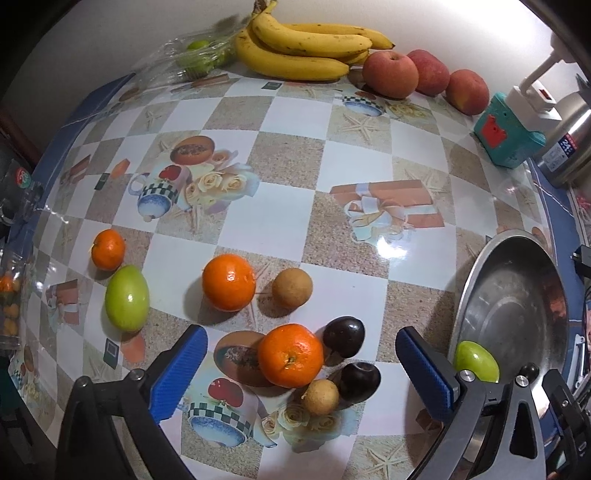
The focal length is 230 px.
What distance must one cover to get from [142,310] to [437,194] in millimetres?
270

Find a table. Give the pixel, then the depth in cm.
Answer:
(288, 162), 18.8 cm

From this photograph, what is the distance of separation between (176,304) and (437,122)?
35.3 centimetres

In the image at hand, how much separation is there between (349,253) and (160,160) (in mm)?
214

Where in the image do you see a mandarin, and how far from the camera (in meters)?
(290, 355), 0.117 meters

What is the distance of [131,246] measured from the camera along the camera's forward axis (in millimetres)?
169

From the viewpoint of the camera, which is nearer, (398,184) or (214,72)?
(398,184)

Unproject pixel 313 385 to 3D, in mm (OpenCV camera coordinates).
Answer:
(8, 77, 124)

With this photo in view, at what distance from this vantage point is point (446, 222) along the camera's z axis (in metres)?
0.174

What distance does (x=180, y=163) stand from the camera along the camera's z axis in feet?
0.626

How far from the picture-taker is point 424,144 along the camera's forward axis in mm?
198

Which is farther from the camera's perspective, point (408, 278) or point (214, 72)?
point (214, 72)

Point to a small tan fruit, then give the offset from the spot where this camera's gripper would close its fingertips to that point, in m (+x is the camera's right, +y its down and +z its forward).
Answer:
[321, 397], offset (0.014, 0.049, -0.011)

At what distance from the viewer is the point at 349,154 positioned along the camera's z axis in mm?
191

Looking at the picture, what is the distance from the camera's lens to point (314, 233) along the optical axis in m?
0.171

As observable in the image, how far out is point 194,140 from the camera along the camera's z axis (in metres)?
0.198

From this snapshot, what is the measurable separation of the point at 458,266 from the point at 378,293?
83 millimetres

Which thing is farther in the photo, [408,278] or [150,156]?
[150,156]

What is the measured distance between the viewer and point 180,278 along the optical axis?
0.161 meters

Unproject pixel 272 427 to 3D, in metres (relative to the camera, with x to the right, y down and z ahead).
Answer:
(-0.020, 0.122, 0.132)
